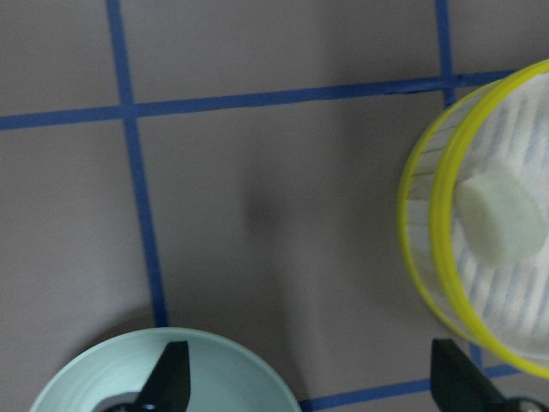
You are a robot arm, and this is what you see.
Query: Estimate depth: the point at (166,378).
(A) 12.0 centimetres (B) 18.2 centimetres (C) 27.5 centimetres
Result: (A)
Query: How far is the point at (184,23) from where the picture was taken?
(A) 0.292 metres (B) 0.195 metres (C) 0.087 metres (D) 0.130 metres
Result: (A)
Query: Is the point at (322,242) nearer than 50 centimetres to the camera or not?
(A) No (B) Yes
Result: (B)
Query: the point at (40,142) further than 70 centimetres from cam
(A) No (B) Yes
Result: (A)
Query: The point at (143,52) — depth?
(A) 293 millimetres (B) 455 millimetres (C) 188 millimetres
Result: (A)
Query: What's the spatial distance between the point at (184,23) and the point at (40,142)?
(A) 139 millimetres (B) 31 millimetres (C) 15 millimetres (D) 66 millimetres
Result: (A)
